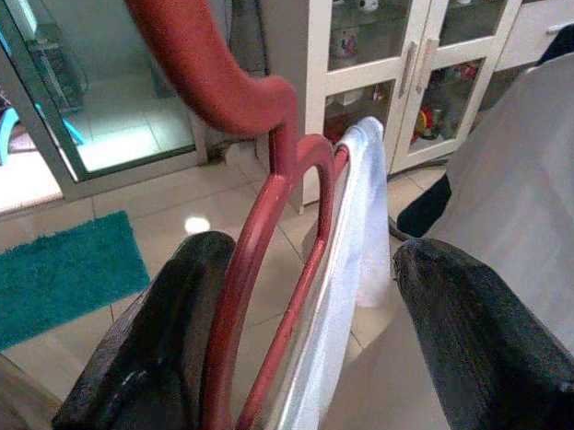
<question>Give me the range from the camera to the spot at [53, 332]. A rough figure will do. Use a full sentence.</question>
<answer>The distance from the camera to the spot at [53, 332] comes out to 95 centimeters.</answer>
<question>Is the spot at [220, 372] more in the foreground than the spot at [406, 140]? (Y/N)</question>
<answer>Y</answer>
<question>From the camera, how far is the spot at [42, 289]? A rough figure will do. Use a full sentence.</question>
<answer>Judging by eye, the spot at [42, 289] is 103 centimeters from the camera.</answer>
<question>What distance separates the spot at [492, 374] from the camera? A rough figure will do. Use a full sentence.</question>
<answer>The distance from the camera to the spot at [492, 374] is 6 centimeters.</answer>
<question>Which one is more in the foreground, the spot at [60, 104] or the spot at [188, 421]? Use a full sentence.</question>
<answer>In this photo, of the spot at [60, 104] and the spot at [188, 421], the one closer to the camera is the spot at [188, 421].</answer>
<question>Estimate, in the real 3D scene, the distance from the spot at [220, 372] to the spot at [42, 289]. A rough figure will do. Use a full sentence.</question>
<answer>In the real scene, the spot at [220, 372] and the spot at [42, 289] are separated by 117 centimeters, point to point.</answer>
